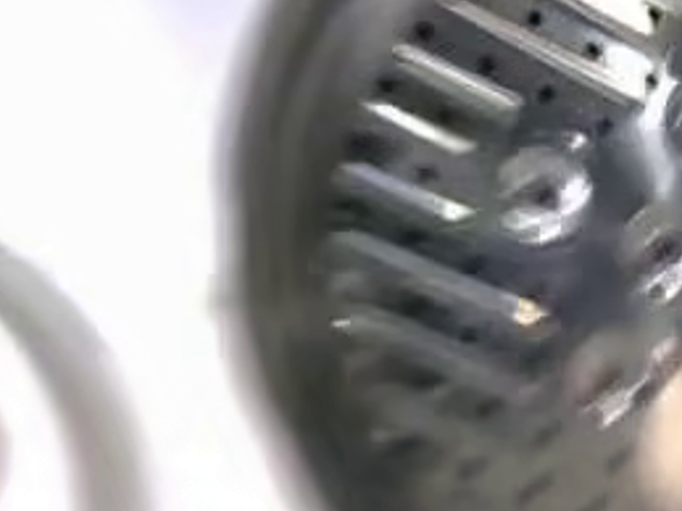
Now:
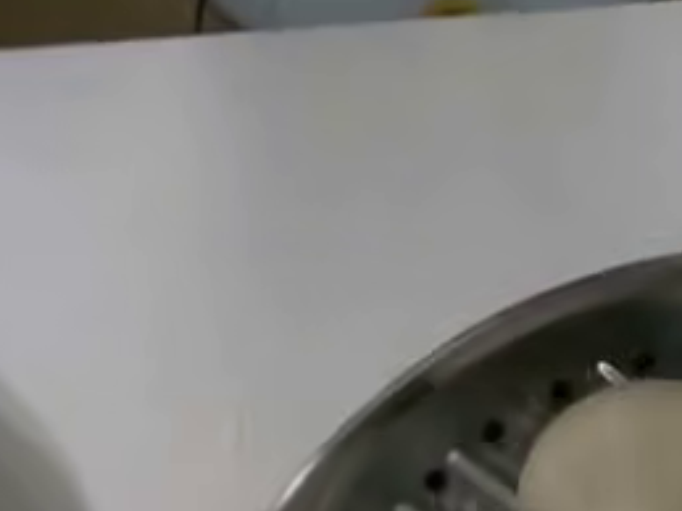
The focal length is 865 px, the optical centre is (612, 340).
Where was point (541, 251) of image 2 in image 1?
out of view
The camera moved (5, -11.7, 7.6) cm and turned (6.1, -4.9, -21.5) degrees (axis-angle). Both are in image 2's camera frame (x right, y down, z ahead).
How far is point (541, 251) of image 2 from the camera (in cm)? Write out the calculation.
In image 1: out of view, so can't triangulate
Depth ≈ 42.0 cm
